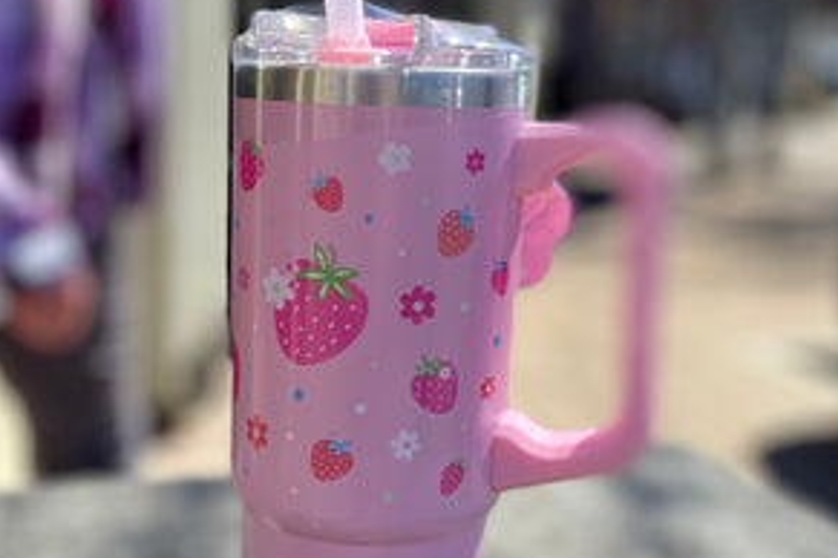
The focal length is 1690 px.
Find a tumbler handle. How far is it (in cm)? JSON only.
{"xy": [643, 257], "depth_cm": 54.0}
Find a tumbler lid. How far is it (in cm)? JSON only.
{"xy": [384, 64], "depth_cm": 52.9}
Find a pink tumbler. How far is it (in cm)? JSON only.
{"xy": [398, 363], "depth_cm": 54.8}
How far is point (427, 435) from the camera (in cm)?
55.6
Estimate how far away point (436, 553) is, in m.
0.58
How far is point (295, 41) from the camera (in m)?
0.55
